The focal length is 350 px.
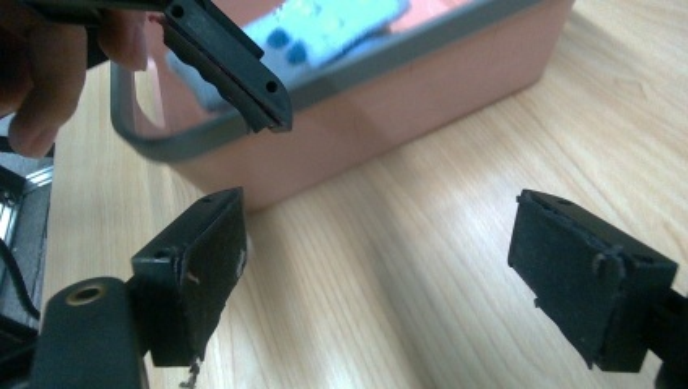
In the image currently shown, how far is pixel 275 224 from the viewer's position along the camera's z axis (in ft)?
0.743

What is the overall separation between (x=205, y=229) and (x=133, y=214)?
228 millimetres

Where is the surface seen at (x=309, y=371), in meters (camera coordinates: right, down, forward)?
(-0.017, 0.091, 0.178)

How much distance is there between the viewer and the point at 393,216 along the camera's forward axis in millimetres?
212

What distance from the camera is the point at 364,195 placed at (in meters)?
0.223

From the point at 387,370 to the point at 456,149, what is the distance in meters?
0.137

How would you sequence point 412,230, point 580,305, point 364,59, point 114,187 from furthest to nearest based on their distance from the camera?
point 114,187
point 412,230
point 364,59
point 580,305

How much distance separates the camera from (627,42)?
241 millimetres

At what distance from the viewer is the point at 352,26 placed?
0.643 feet

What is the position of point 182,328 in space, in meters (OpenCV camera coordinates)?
(-0.026, 0.022, 0.057)

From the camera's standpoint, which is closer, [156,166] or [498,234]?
[498,234]

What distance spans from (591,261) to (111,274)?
0.865 ft

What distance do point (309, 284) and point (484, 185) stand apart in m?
0.118

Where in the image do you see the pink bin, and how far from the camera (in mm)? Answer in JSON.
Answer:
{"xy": [390, 106], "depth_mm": 194}

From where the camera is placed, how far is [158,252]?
55mm

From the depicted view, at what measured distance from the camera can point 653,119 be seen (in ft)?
0.686

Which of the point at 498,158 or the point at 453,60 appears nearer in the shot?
the point at 453,60

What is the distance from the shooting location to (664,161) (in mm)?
195
